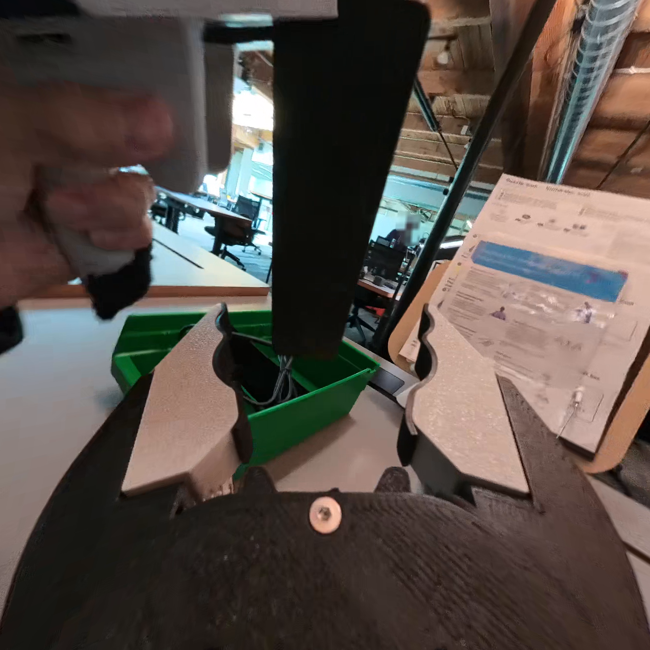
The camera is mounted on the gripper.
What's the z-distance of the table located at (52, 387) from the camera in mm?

320 millimetres

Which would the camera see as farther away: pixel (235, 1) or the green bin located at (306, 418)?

The green bin located at (306, 418)

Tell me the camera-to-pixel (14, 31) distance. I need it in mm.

67 millimetres

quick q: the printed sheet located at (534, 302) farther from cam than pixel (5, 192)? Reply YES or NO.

YES

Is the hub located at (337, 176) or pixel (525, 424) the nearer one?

Pixel (525, 424)

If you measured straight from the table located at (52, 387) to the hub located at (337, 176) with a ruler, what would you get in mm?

409 millimetres

